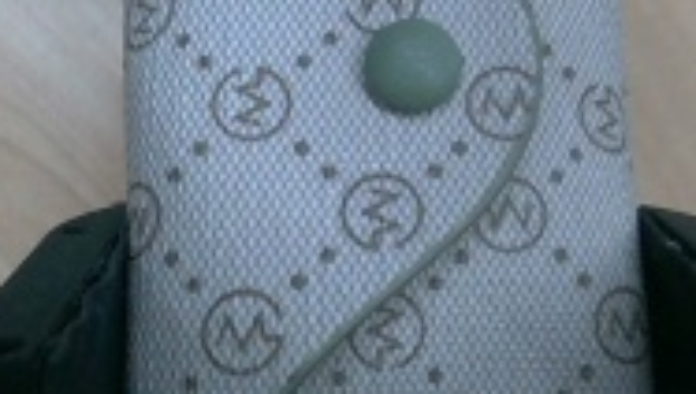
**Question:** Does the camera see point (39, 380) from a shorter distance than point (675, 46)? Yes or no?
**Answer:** Yes

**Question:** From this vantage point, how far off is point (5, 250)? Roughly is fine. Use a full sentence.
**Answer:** The depth at point (5, 250) is 20 cm.

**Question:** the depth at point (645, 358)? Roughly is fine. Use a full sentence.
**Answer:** The distance from the camera to point (645, 358) is 9 cm.

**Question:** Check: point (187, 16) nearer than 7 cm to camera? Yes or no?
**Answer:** No

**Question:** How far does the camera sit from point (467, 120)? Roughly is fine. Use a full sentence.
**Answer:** Judging by eye, point (467, 120) is 8 cm from the camera.

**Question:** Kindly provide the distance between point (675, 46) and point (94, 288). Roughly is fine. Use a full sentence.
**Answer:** The vector from point (675, 46) to point (94, 288) has a length of 23 cm.

